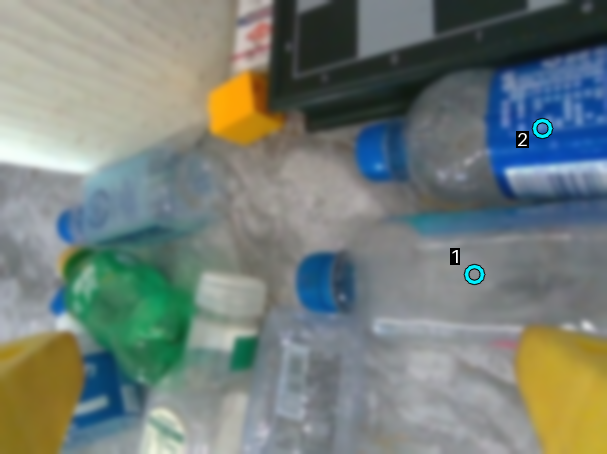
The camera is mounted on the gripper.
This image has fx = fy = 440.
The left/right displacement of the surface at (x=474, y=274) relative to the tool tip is 65 mm to the right.
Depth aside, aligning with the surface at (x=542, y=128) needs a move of 85 mm to the right and 25 mm up.
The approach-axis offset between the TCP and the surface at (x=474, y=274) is 61 mm.
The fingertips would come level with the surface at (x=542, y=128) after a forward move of 76 mm.
